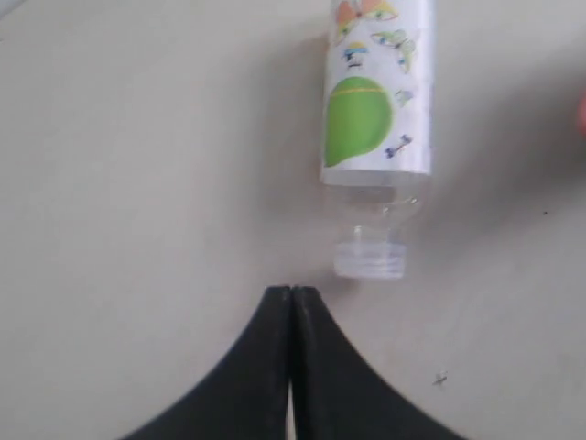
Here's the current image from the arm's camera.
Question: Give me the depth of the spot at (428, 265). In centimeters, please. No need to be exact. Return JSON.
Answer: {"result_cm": 30}

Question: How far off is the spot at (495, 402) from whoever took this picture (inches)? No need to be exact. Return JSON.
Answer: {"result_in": 11}

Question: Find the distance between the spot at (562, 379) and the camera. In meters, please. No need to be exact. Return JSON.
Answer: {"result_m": 0.29}

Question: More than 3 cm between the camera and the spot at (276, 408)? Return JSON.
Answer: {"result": true}

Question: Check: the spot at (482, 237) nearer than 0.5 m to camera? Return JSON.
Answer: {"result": true}

